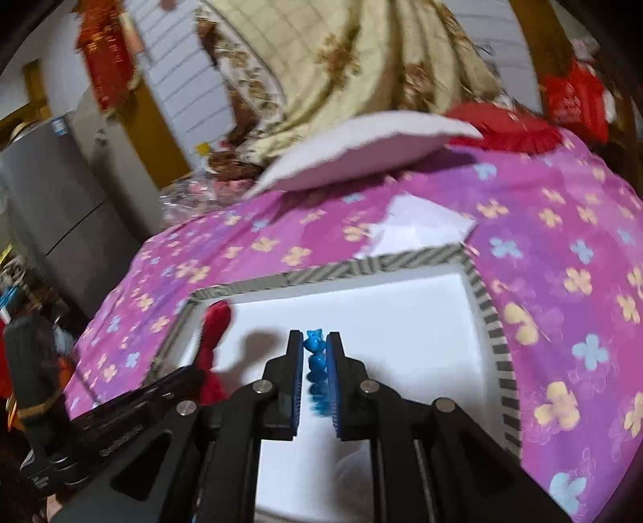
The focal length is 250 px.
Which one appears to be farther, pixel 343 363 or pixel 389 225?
pixel 389 225

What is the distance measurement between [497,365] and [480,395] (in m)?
0.026

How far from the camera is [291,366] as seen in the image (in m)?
0.090

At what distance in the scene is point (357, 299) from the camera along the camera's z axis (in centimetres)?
23.8

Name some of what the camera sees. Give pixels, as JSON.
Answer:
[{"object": "blue bead bracelet", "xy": [316, 362]}]

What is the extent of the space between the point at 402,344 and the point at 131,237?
5.257 feet

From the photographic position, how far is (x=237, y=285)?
0.945ft

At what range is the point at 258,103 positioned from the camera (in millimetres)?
774

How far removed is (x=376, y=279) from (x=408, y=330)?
6.4 cm

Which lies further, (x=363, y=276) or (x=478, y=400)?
(x=363, y=276)

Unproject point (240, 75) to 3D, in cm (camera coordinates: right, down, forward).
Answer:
(-26.3, -74.8, 67.0)

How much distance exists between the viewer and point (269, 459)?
147mm

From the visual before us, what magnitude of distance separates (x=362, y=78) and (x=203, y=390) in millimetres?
839

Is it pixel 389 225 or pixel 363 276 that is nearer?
pixel 363 276

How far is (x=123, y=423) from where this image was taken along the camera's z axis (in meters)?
0.084

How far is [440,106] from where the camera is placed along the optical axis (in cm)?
60.2

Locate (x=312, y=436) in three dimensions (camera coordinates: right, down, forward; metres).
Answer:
(0.002, 0.119, 0.153)

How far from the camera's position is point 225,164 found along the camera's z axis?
0.842m
